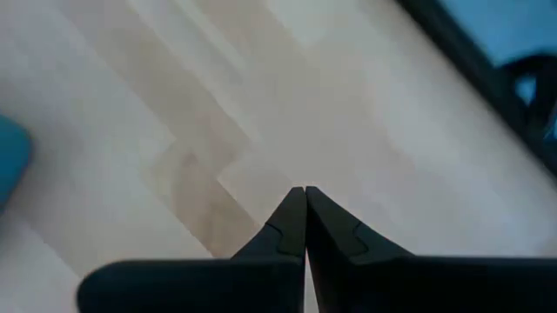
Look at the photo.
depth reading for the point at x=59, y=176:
24.4 cm
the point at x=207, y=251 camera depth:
25.4 cm
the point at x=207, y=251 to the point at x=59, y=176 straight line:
14.4 cm
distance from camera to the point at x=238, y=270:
3.5 cm
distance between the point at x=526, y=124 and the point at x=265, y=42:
26.8 cm
